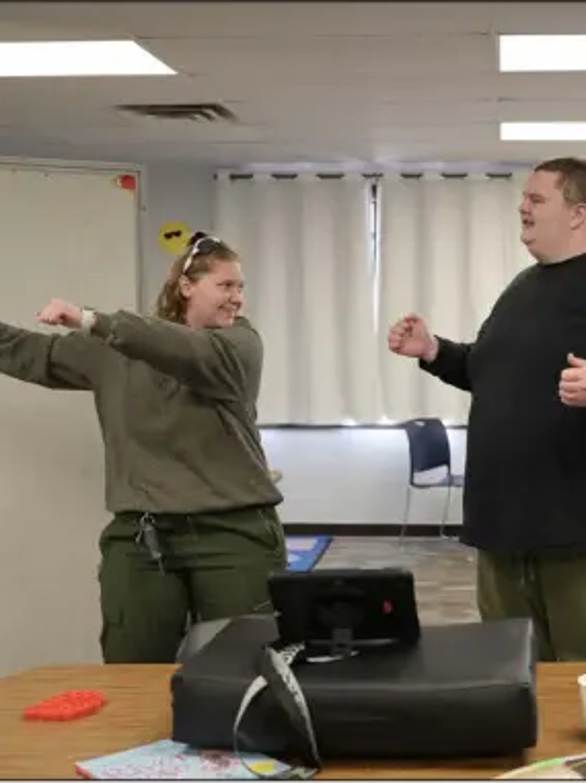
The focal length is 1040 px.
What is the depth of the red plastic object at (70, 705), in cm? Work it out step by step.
Endpoints: (23, 717), (105, 696)
True size ≈ 12.5 cm
Apparent size = √((105 - 23)² + (717 - 696)²) = 85 px
Depth = focal length × true size / apparent size = 1040 × 12.5 / 85 = 152.9 cm
